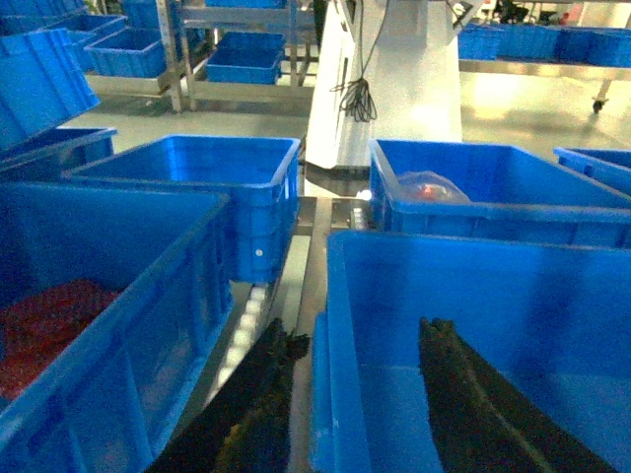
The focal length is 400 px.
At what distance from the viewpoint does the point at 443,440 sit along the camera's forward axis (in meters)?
0.087

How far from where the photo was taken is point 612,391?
43.6 centimetres

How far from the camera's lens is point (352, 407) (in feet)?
0.641

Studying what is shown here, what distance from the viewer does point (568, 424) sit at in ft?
1.306

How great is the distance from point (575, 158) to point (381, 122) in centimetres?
54.7

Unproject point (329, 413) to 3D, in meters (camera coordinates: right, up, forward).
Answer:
(0.003, -0.088, 0.208)

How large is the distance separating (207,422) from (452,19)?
1299 mm

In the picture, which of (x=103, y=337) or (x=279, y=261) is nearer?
(x=103, y=337)

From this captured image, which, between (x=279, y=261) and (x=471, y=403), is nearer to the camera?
(x=471, y=403)

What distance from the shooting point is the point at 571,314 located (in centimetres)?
42.0

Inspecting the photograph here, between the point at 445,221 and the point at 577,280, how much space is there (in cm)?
16.7

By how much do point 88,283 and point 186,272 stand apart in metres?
0.257

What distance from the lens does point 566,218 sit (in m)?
0.502

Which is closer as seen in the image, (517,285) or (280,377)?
(280,377)

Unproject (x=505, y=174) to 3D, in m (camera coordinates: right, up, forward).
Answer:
(0.417, 0.164, 0.914)

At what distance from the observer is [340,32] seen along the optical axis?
119.3cm

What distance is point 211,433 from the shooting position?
2.58 inches
